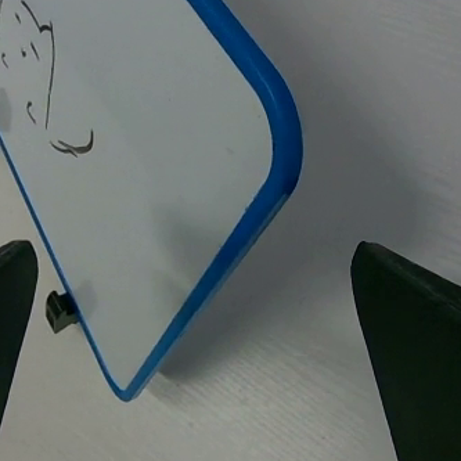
Suppose you drive the end effector forward by 7 cm. Would you still come up short of the blue strip? Yes or no?
No.

Suppose you drive the end effector forward by 7 cm. Would you still come up short of the board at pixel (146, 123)? Yes or no?
No.

How should I move, left or right, to get my gripper in line with the board?
Left.

